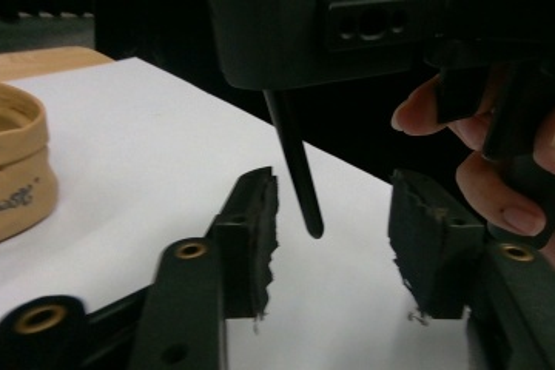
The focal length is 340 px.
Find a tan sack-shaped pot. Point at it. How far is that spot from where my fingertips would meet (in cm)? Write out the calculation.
Where the fingertips would meet: at (330, 207), depth ≈ 11.4 cm
Tan sack-shaped pot: at (14, 176), depth ≈ 19.2 cm
Ahead = object depth - fingertip depth = 19.2 - 11.4 = 7.8 cm
Right of the fingertips ≈ -17.6 cm
Down from the fingertips ≈ -1.3 cm
Total distance = √(ahead² + right² + down²) = √(7.8² + (-17.6)² + (-1.3)²) = 19.3 cm
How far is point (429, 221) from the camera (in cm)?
8.0
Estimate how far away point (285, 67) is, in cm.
6.4
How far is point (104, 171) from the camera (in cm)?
28.6
